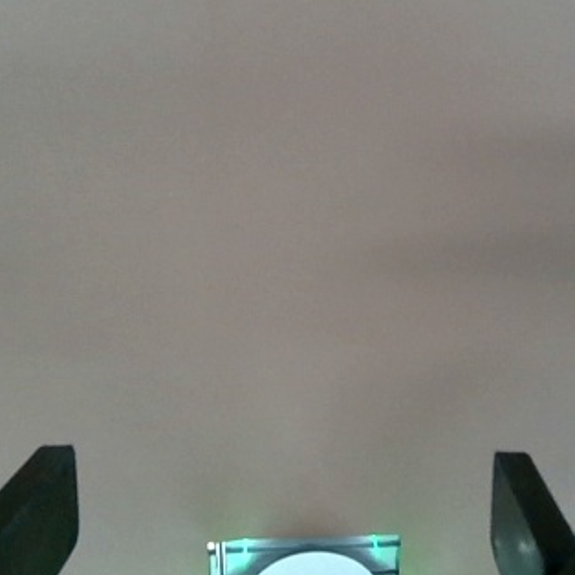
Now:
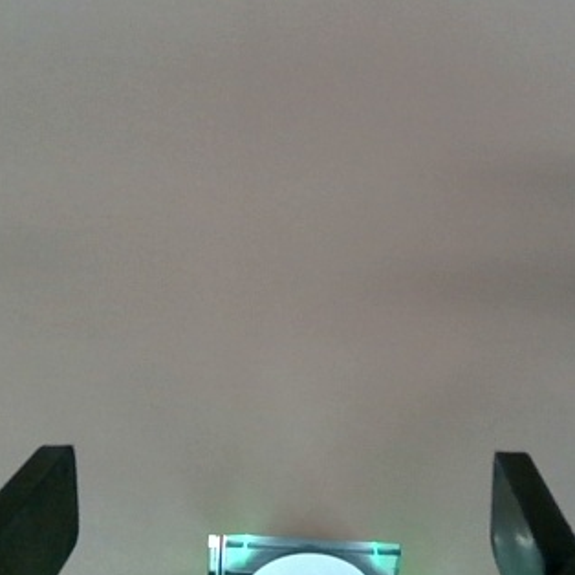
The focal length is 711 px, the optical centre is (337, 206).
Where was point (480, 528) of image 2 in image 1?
[478, 515]
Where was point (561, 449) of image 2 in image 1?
[550, 428]
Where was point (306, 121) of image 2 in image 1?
[276, 123]
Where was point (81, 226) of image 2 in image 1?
[55, 244]
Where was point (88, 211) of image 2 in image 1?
[61, 229]
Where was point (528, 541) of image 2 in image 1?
on the gripper
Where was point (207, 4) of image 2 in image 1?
[167, 12]
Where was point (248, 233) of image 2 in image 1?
[225, 239]
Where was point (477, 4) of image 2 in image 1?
out of view
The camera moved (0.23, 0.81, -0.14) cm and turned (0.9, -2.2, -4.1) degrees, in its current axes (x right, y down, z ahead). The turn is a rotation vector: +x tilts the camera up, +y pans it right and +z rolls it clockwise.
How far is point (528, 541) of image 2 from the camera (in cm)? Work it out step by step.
Match in image 1: it moves with the camera, so can't triangulate
Depth ≈ 11.8 cm
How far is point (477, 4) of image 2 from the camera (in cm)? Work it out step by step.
Match in image 1: out of view, so can't triangulate
Depth ≈ 56.0 cm
